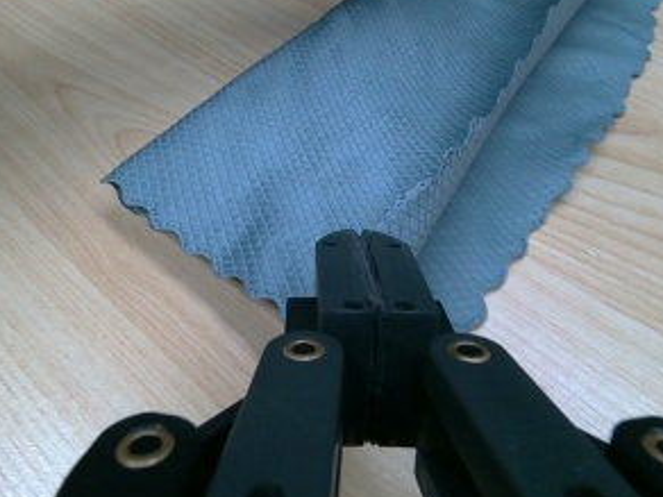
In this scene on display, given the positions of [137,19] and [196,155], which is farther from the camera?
[137,19]

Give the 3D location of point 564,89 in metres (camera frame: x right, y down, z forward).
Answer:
(0.090, -0.061, 0.194)

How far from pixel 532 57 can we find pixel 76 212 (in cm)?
18.0

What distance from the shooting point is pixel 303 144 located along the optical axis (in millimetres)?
177

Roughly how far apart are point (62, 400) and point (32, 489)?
0.85 inches

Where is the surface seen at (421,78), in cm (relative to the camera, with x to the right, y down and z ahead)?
(3.5, -6.8, 19.8)

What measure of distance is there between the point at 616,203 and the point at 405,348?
0.119 m

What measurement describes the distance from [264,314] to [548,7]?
0.625 ft

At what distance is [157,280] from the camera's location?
0.486 ft

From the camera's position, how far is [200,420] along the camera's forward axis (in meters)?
0.124

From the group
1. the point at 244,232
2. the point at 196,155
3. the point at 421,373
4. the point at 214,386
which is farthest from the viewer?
the point at 196,155

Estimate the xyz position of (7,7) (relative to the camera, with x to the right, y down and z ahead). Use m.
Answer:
(-0.164, -0.122, 0.245)

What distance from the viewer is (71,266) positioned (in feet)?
0.496

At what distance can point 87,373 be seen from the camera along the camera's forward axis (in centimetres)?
13.1

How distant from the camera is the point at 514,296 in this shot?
0.468ft

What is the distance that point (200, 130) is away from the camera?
0.179 meters

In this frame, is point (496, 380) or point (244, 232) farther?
point (244, 232)

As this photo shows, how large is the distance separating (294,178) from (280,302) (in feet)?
0.165

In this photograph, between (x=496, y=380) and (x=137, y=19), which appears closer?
(x=496, y=380)

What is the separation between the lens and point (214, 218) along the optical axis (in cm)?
15.5

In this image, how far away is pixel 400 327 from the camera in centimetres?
7.9

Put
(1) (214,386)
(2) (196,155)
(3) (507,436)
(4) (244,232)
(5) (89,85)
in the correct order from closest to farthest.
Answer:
(3) (507,436), (1) (214,386), (4) (244,232), (2) (196,155), (5) (89,85)

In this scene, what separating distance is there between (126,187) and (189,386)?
0.073 meters
